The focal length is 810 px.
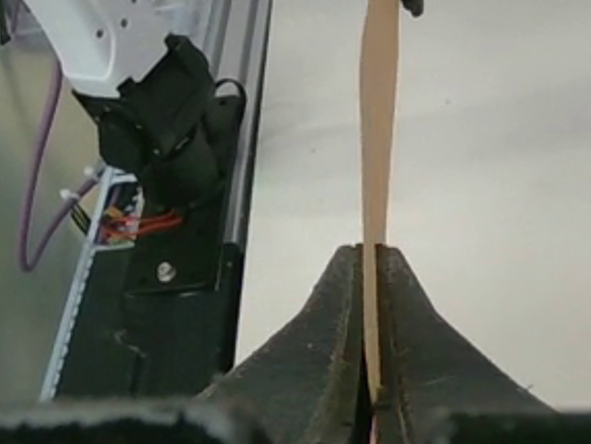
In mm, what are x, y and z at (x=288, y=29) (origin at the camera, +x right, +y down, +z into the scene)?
(-6, -186, 776)

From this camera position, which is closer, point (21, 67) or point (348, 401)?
point (348, 401)

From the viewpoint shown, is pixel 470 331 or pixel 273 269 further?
pixel 273 269

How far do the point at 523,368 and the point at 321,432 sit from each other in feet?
1.530

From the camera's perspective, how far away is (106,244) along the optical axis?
0.662 metres

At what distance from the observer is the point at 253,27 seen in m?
0.790

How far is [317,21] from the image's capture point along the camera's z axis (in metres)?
0.774

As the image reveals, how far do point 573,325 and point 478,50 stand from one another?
281 mm

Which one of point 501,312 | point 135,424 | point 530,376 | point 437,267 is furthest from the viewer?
point 437,267

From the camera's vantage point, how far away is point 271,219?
0.638 m

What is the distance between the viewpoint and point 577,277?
20.97 inches

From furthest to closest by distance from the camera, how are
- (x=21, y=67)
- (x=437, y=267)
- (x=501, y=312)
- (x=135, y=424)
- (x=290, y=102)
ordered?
(x=21, y=67)
(x=290, y=102)
(x=437, y=267)
(x=501, y=312)
(x=135, y=424)

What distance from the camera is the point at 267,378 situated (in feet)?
0.287

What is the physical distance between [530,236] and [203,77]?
26.1 cm

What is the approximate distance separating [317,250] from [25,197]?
0.276 meters

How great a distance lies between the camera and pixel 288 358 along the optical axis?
0.094 metres

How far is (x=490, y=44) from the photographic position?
690 mm

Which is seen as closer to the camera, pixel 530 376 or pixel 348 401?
pixel 348 401

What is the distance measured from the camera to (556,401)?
488mm

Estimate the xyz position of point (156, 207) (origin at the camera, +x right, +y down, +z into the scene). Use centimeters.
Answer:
(-10.9, -1.2, 65.7)

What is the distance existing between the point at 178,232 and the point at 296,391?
1.856ft

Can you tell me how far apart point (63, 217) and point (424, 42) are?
34.7 centimetres

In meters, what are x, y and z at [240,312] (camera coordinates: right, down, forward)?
(-0.038, 0.065, 0.595)
